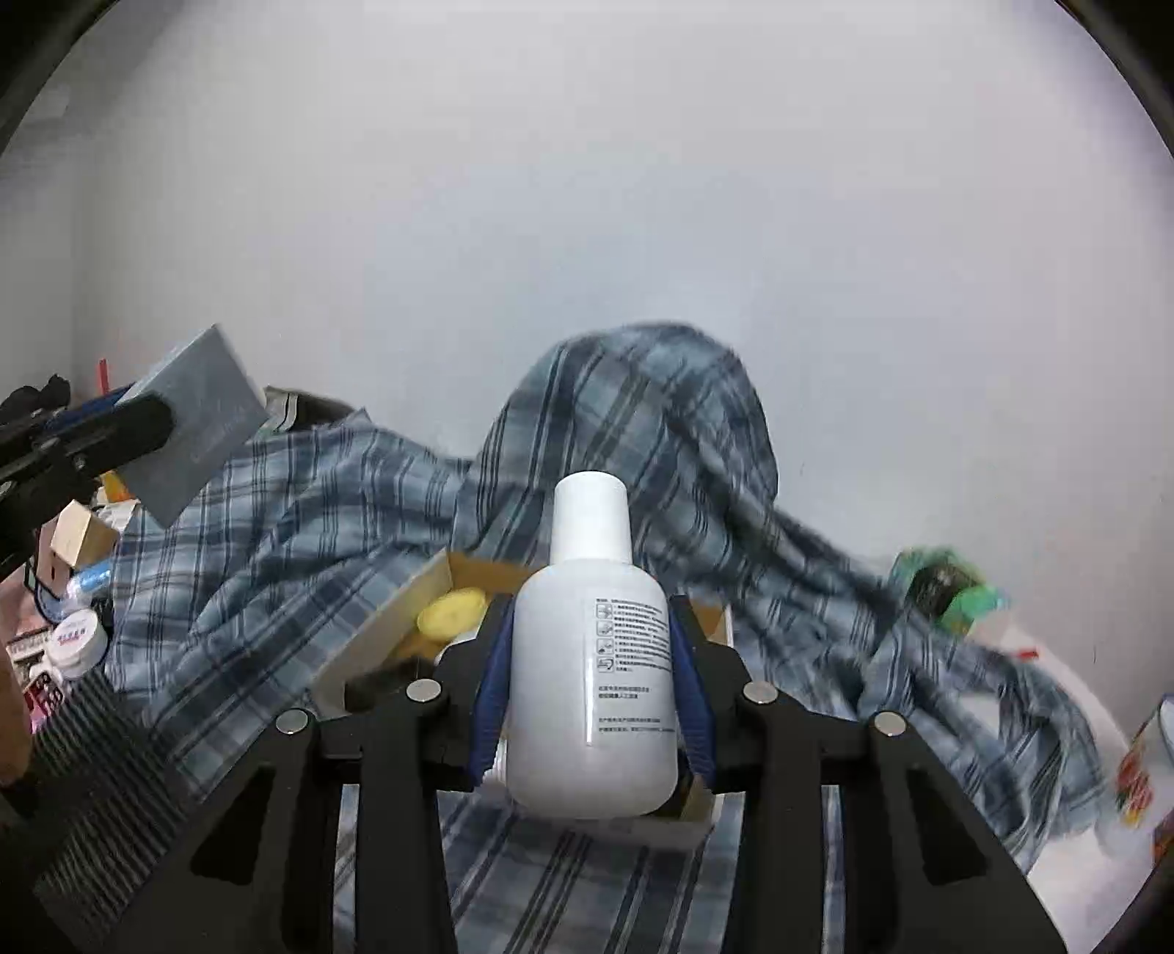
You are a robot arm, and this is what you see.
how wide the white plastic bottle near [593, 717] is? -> 0.035 m
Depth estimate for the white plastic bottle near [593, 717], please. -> 0.079 m
